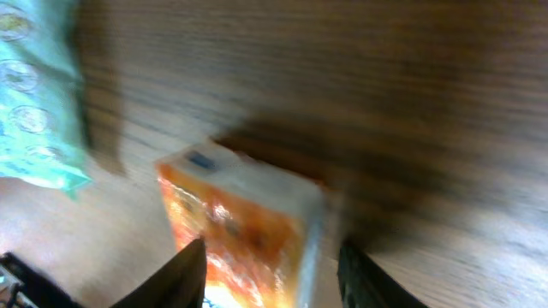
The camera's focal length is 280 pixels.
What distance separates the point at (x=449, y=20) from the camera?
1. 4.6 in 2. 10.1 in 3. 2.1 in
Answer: 3. 2.1 in
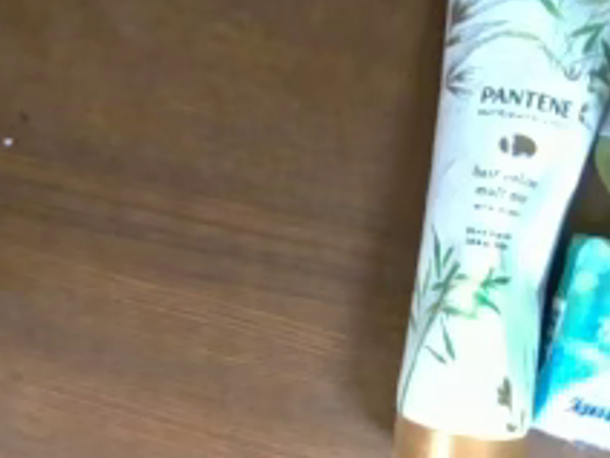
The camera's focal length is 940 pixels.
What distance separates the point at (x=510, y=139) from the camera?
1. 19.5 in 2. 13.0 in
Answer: 2. 13.0 in
